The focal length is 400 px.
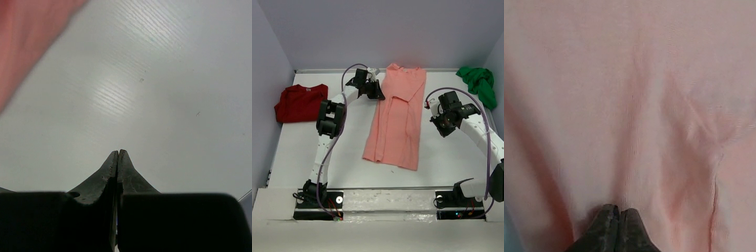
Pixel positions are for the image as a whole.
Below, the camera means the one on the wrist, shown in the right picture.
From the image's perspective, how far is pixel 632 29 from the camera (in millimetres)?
164

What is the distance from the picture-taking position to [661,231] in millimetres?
168

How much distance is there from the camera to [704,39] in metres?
0.19

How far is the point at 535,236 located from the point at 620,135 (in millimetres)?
50

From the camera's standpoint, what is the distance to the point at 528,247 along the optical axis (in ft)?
0.45

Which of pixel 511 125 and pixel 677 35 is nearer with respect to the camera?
pixel 511 125

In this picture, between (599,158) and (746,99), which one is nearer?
(599,158)

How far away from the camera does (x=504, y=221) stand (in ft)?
0.44

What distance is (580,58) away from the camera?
0.499ft

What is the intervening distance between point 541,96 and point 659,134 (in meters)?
0.06

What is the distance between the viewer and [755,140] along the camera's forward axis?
21.0 cm

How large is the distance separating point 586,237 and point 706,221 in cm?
9.3

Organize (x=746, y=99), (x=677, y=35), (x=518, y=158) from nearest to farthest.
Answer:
(x=518, y=158), (x=677, y=35), (x=746, y=99)

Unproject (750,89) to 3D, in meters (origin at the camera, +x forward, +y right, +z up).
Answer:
(0.202, 0.060, 0.018)

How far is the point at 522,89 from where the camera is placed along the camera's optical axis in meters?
0.13

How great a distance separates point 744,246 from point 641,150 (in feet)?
0.28

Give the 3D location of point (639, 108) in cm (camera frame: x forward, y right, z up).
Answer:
(16.5, 0.4, 0.7)
